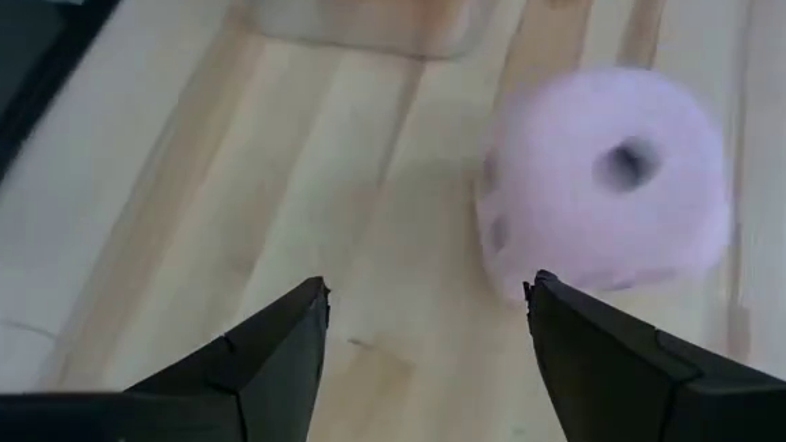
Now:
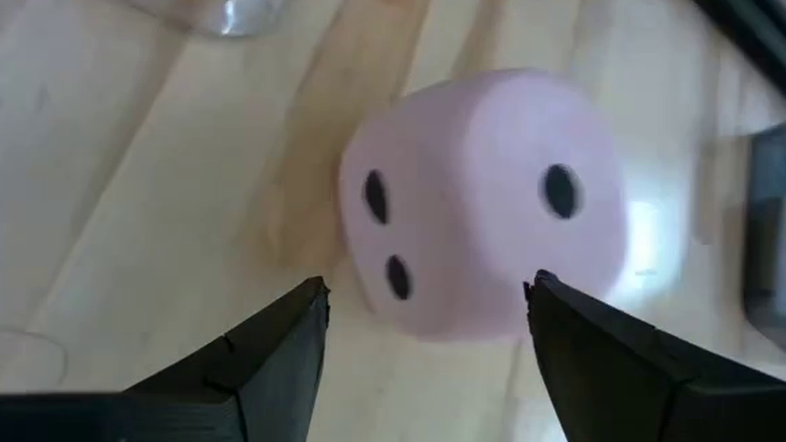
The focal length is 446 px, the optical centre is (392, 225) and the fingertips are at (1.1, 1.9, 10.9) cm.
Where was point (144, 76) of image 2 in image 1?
[404, 91]
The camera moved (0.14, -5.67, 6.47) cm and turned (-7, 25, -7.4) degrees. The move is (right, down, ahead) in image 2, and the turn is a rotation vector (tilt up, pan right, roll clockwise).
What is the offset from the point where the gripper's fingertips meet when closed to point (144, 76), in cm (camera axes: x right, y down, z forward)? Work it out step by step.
Same point in image 1: (404, 91)
Lens distortion: small
Without the rotation = (404, 91) rotated by (7, -25, 7.4) degrees = (219, 4)
Shift in x = 219 - 144 = 75 px
Pixels from centre = 219 - 392 = -173 px
Depth = (focal length * move right - pixels from centre * move ahead) / shift = (446 * 0.14 - (-173) * 6.47) / 75 = (62.44 - (-1119.31)) / 75 = 1181.75 / 75 = 15.8 cm
Right of the camera = (x - centre x) * depth / focal length = (144 - 392) * 15.8 / 446 = -8.8 cm
Down from the camera = (y - centre y) * depth / focal length = (76 - 225) * 15.8 / 446 = -5.3 cm
From the fingertips = (right, down, depth) - fingertips = (-8.8, -5.3, 15.8) - (1.1, 1.9, 10.9) = (-9.9, -7.2, 4.9) cm
Between the fingers? no
